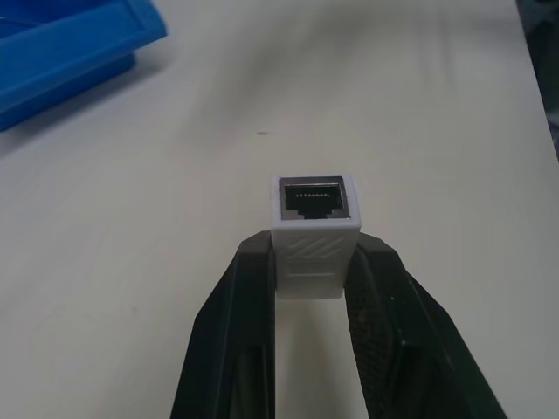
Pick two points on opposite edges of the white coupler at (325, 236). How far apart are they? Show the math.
Real size: about 2.0 cm
Edges: (272, 238), (358, 236)
Apparent size = sqrt((358 - 272)^2 + (238 - 236)^2) = 86 px
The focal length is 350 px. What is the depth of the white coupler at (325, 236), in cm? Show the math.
Distance from the camera = focal length * real size / apparent size = 350 * 2.0 / 86 = 8.1 cm
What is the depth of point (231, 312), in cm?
6.4
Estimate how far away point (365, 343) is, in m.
0.07
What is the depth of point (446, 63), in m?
0.25
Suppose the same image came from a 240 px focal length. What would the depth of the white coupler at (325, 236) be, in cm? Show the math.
Distance from the camera = focal length * real size / apparent size = 240 * 2.0 / 86 = 5.6 cm
